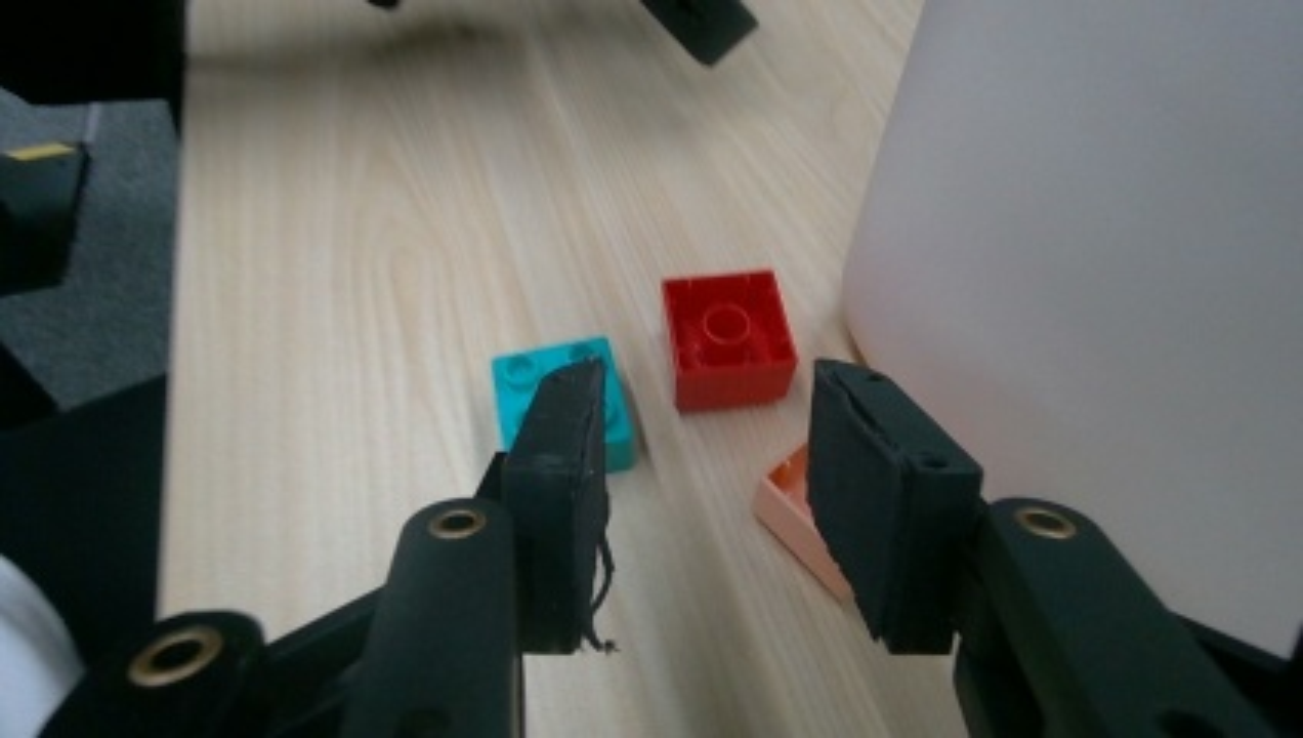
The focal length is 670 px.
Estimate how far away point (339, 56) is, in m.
0.278
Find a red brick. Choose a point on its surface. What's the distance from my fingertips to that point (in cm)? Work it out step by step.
Where the fingertips would meet: pixel (703, 407), depth ≈ 11.2 cm
Red brick: pixel (729, 342), depth ≈ 17.5 cm
Forward = object depth - fingertip depth = 17.5 - 11.2 = 6.3 cm
Right of the fingertips ≈ 1.2 cm
Down from the fingertips ≈ -1.3 cm
Straight-line distance = √(forward² + right² + down²) = √(6.3² + 1.2² + (-1.3)²) = 6.5 cm
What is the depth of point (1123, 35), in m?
0.083
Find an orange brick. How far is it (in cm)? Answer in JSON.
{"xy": [791, 508], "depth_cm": 14.9}
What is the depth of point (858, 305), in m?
0.179
